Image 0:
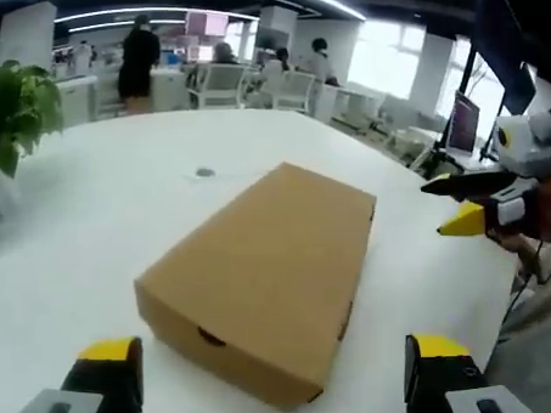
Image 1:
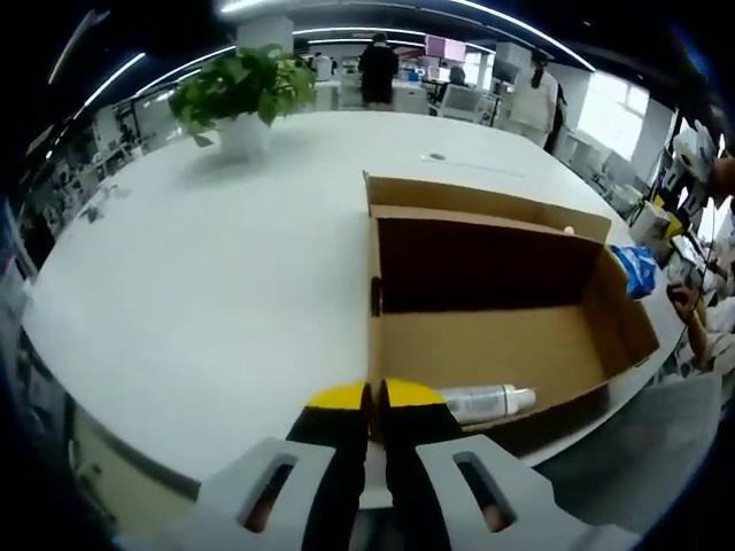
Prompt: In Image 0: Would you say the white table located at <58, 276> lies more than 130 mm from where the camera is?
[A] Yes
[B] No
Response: A

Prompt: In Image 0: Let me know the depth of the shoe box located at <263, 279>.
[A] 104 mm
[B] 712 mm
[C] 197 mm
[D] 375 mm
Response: C

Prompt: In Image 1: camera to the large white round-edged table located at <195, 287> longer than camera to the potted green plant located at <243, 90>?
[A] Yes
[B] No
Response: B

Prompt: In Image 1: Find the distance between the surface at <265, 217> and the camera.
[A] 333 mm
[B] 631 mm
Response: A

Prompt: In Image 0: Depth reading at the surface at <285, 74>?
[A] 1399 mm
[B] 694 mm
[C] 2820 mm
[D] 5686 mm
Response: C

